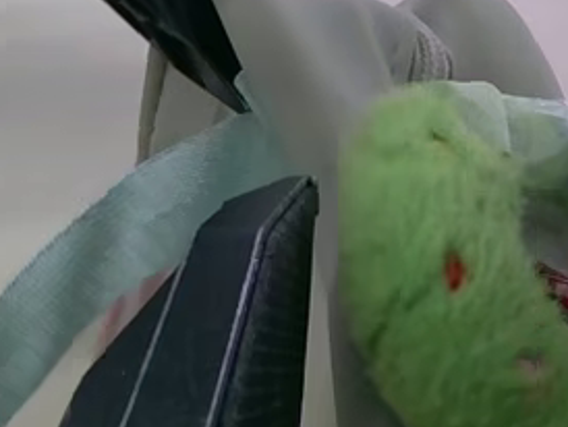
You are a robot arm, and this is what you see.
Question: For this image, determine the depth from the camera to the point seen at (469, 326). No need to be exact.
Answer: The point seen at (469, 326) sits about 9 cm away.

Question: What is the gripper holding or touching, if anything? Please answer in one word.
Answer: Strap

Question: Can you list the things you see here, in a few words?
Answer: Fuzzy green object, pale teal strap, grey bag-like item, black gripper jaws

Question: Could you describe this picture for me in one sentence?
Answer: A close-up shows black gripper jaws near a pale teal strap and a grey bag-like item, with a fuzzy green object that has a small red spot on the right.

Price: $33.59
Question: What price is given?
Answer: The price given is $33.59.

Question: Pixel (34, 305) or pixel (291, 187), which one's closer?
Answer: Pixel (291, 187), it seems.

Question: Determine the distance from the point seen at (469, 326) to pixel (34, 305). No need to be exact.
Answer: That's roughly 7 cm.

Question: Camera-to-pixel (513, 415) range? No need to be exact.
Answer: Depth: 9 cm.

